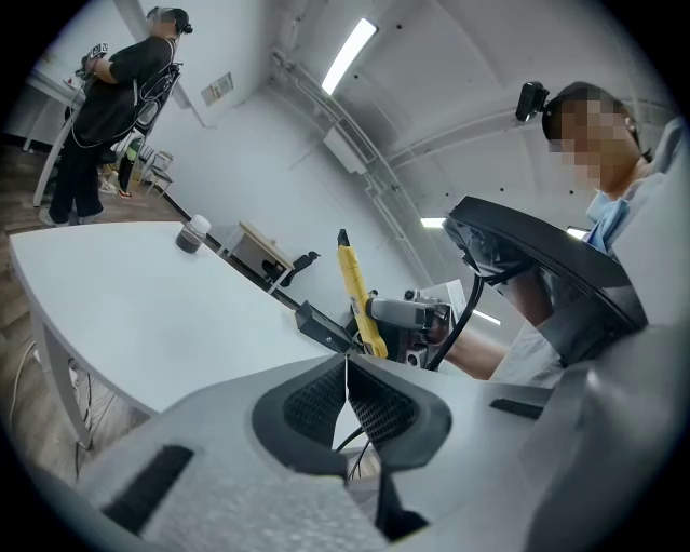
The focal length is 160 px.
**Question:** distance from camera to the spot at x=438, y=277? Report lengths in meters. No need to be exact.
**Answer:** 4.6

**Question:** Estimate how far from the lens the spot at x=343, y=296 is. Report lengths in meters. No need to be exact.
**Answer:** 3.9

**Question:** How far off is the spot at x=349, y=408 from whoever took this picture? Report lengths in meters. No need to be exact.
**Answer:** 0.4

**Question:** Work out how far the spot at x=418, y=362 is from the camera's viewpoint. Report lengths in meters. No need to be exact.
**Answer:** 0.2

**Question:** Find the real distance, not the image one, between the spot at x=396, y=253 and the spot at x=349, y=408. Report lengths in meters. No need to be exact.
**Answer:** 4.1

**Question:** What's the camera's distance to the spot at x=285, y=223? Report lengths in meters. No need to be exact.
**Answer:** 3.0

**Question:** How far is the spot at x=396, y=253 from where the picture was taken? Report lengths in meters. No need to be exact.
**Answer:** 4.2

